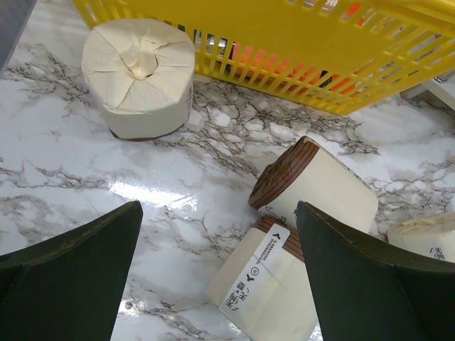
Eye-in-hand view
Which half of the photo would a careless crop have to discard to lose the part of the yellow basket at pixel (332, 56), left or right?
right
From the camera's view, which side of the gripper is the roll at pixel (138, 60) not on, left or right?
right
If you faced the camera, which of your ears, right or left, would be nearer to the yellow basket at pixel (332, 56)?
left
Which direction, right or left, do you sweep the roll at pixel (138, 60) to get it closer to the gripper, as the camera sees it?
right
